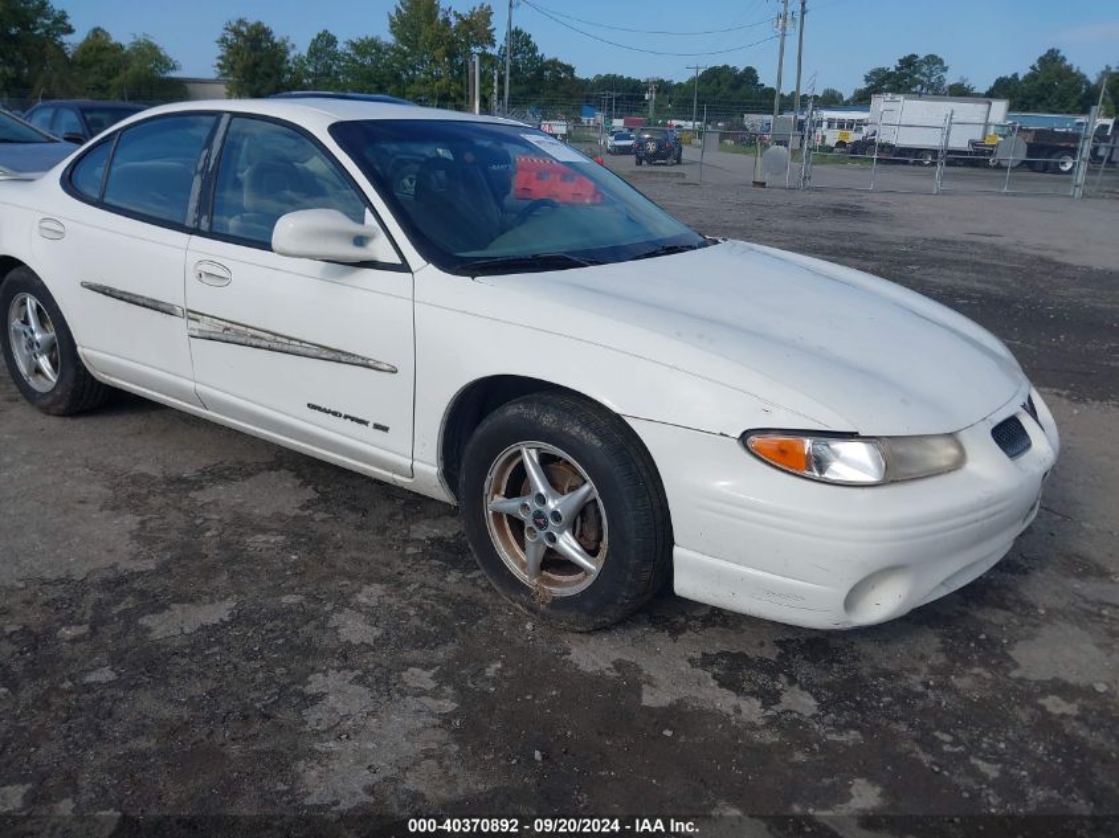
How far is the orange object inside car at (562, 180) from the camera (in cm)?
379.5
